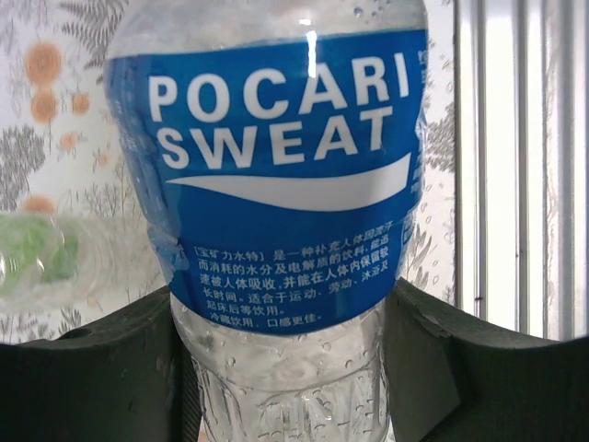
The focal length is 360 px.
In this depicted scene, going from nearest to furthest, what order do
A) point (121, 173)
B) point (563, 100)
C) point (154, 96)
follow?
point (154, 96)
point (563, 100)
point (121, 173)

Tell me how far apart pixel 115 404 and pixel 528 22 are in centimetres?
34.9

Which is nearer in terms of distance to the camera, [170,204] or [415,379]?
[170,204]

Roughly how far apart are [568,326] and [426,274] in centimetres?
10.9

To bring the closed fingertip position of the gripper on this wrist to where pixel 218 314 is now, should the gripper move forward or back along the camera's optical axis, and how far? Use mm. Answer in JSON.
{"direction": "back", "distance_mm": 82}

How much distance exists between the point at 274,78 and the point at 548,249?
0.299 metres

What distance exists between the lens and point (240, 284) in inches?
2.45

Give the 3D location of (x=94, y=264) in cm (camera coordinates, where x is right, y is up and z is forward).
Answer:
(-18.4, -4.0, 33.4)

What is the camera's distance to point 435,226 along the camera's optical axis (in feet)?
0.932

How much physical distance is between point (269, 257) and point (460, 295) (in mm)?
267

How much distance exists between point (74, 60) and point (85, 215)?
14.7 centimetres

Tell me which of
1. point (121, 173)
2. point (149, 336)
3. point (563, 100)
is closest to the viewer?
point (149, 336)

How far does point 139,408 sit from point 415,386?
0.063 metres

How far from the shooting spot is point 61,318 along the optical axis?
13.43 inches

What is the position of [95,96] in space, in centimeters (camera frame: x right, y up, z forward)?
(-18.2, 11.7, 33.2)

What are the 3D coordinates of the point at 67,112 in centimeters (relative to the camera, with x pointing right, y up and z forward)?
(-21.1, 10.3, 33.8)

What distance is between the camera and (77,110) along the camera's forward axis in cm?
33.6

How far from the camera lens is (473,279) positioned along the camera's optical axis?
280mm

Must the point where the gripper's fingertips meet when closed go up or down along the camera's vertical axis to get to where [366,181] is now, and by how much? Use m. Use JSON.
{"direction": "up", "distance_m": 0.025}

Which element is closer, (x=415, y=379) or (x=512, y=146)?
(x=415, y=379)

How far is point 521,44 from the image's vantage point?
0.272 m

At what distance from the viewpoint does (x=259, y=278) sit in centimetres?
6.1

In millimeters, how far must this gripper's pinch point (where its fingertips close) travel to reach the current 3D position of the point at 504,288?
210

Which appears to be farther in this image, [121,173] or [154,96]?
[121,173]

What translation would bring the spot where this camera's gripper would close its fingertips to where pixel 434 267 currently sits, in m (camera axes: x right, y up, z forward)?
(0.113, -0.017, 0.135)

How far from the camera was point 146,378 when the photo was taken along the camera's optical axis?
0.075 meters

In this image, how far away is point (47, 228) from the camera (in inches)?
11.15
